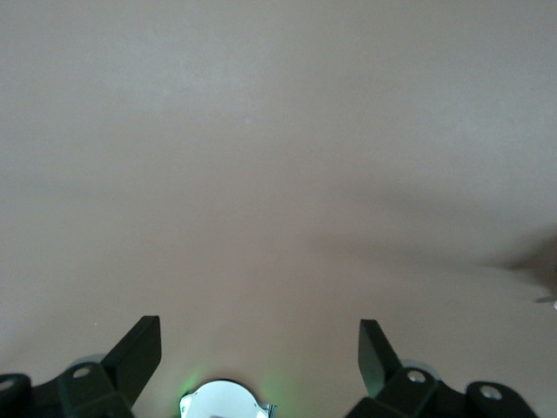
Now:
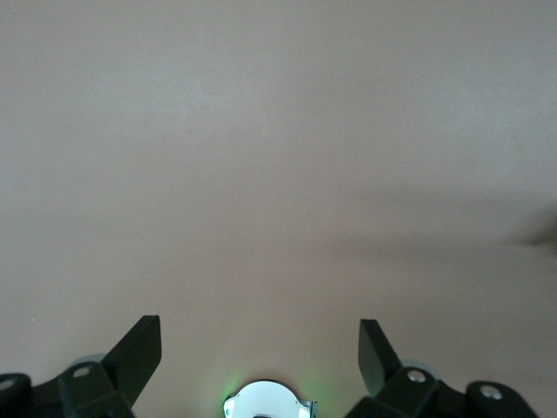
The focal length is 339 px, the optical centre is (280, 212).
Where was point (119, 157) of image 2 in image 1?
[89, 132]
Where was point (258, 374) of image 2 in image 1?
[219, 373]
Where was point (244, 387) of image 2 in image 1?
[203, 385]
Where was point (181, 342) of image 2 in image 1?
hidden
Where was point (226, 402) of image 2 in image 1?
[183, 399]
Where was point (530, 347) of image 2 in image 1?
[495, 370]
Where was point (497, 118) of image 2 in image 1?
[492, 136]
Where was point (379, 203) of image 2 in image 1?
[361, 210]
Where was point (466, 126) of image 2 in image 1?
[460, 140]
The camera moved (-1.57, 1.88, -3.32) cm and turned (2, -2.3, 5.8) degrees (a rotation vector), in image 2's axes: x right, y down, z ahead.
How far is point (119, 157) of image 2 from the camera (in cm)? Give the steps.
Match in image 1: (89, 132)
Lens distortion: small
With the camera's turn undone = (89, 132) rotated by (-2, 2.3, -5.8) degrees = (101, 164)
Shift in x = 101 − 119 = -18 px
Pixels from centre = 101 − 280 = -179 px
Depth = (focal length × move right − pixels from centre × move ahead) ÷ shift = (339 × (-1.57) − (-179) × (-3.32)) ÷ (-18) = (-532.23 − 594.28) ÷ (-18) = -1126.51 ÷ (-18) = 62.6 cm
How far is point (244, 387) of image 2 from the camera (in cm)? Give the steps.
Match in image 1: (203, 385)
Lens distortion: small
With the camera's turn undone = (203, 385) rotated by (-2, 2.3, -5.8) degrees = (234, 405)
Shift in y = 405 − 387 = 18 px
Pixels from centre = 405 − 212 = 193 px
Depth = (focal length × move down − pixels from centre × move ahead) ÷ shift = (339 × 1.88 − 193 × (-3.32)) ÷ 18 = (637.32 − (-640.76)) ÷ 18 = 1278.08 ÷ 18 = 71.0 cm
